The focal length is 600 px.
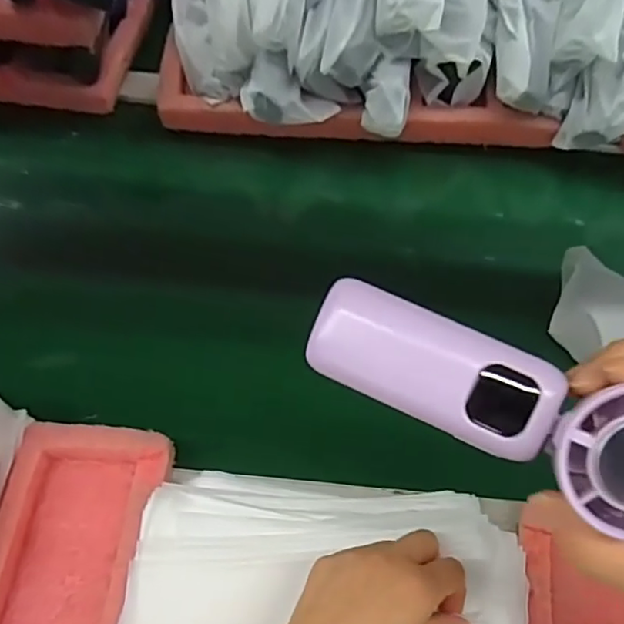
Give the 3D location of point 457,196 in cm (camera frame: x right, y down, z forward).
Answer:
(17.8, -13.1, 73.5)

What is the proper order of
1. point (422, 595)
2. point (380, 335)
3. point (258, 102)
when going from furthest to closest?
point (258, 102) > point (422, 595) > point (380, 335)

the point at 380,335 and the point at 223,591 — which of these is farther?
the point at 223,591

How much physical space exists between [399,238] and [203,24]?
12.05 inches

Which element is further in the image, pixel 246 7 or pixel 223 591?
pixel 246 7

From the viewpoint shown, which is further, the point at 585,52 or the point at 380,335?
the point at 585,52

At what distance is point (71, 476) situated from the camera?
44.1 cm

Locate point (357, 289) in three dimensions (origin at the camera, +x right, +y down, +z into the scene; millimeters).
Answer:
(19, -7, 235)

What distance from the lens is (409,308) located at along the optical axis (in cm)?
22.6

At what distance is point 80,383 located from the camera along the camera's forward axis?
0.515 m

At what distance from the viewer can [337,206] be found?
2.503ft

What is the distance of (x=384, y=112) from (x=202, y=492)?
1.296ft

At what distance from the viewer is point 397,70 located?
633 mm

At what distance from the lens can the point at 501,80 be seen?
62.4 centimetres

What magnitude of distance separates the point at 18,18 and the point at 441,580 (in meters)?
0.630

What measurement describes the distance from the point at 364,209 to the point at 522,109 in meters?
0.214

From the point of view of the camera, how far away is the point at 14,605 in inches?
15.37

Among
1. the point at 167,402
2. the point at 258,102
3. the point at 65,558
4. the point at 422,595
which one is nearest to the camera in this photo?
the point at 422,595

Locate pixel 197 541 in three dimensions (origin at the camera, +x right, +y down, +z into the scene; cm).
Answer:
(-7.4, 15.2, 37.8)

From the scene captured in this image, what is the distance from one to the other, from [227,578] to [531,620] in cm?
20.8

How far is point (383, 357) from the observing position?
22.6 centimetres

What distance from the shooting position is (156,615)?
35.5 centimetres

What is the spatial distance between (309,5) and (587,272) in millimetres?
385
